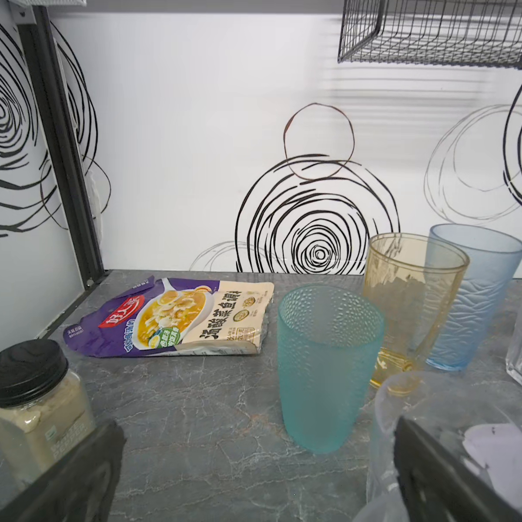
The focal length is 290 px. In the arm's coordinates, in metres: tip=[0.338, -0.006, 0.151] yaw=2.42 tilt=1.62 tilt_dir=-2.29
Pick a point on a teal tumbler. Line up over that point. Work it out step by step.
Teal tumbler: at (309, 349)
Spot straight below the gripper: below the picture
Offset right in the picture ≈ 0.034 m
Offset up in the picture ≈ 0.091 m
Picture right, in the arm's axes = (cos(yaw), sin(yaw)) = (cos(2.42), sin(2.42)) = (-0.751, 0.661)
Picture up, in the arm's axes = (-sin(yaw), cos(yaw)) = (-0.661, -0.751)
Move = offset right · picture right + offset up · picture up = 0.034 · (-0.751, 0.661) + 0.091 · (-0.661, -0.751) = (-0.086, -0.046) m
Target = tip + move = (0.338, -0.006) + (-0.086, -0.046) = (0.252, -0.052) m
Distance to move = √((-0.086)² + (-0.046)²) = 0.098 m
Lined up to begin with (within 0.02 m)? 0.098 ≥ 0.02, so no
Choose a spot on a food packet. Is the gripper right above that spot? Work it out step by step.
Food packet: at (173, 316)
Spot straight below the gripper: below the picture
Offset right in the picture ≈ -0.108 m
Offset up in the picture ≈ 0.249 m
Picture right, in the arm's axes = (cos(yaw), sin(yaw)) = (cos(2.42), sin(2.42)) = (-0.751, 0.661)
Picture up, in the arm's axes = (-sin(yaw), cos(yaw)) = (-0.661, -0.751)
Move = offset right · picture right + offset up · picture up = -0.108 · (-0.751, 0.661) + 0.249 · (-0.661, -0.751) = (-0.083, -0.258) m
Target = tip + move = (0.338, -0.006) + (-0.083, -0.258) = (0.255, -0.264) m
Distance to move = √((-0.083)² + (-0.258)²) = 0.271 m
Lined up (within 0.02 m)? 0.271 ≥ 0.02, so no
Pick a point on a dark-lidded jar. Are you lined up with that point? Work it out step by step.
Dark-lidded jar: at (37, 408)
Spot straight below the gripper: below the picture
Offset right in the picture ≈ -0.134 m
Offset up in the picture ≈ 0.062 m
Picture right, in the arm's axes = (cos(yaw), sin(yaw)) = (cos(2.42), sin(2.42)) = (-0.751, 0.661)
Picture up, in the arm's axes = (-sin(yaw), cos(yaw)) = (-0.661, -0.751)
Move = offset right · picture right + offset up · picture up = -0.134 · (-0.751, 0.661) + 0.062 · (-0.661, -0.751) = (0.060, -0.135) m
Target = tip + move = (0.338, -0.006) + (0.060, -0.135) = (0.398, -0.141) m
Distance to move = √(0.060² + (-0.135)²) = 0.148 m
Lined up (within 0.02 m)? 0.148 ≥ 0.02, so no
